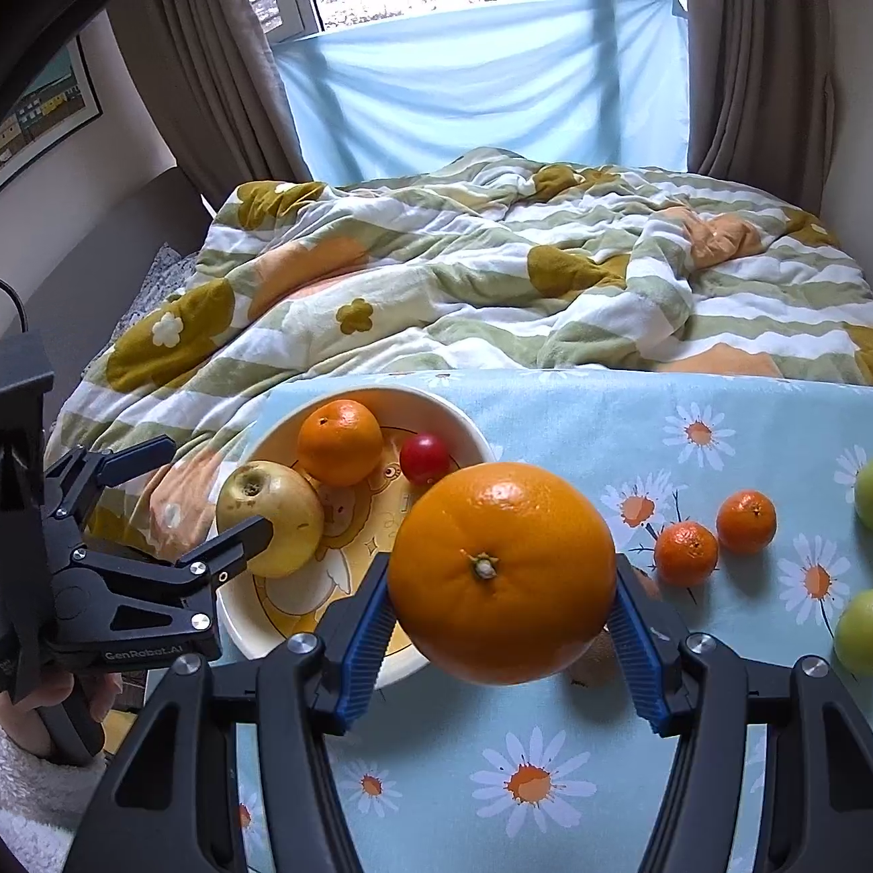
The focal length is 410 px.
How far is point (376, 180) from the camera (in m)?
1.055
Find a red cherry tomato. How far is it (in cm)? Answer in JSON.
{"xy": [424, 456], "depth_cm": 24.5}
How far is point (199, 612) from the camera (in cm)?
11.4
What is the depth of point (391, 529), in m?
0.248
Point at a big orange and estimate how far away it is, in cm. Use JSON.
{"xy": [502, 568], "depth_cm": 8.4}
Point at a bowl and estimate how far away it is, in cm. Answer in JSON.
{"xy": [263, 614], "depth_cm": 22.2}
